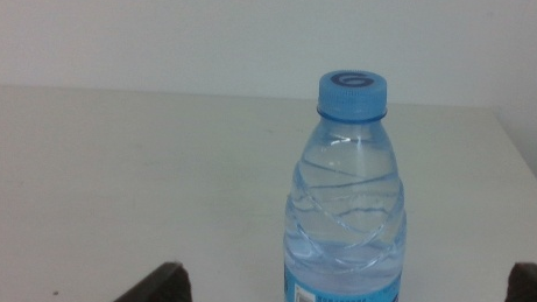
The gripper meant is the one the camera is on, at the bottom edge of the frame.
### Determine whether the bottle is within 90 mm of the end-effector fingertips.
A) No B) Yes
A

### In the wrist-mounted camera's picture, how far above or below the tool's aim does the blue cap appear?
Up 19 mm

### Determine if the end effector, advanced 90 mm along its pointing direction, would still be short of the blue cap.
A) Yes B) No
A

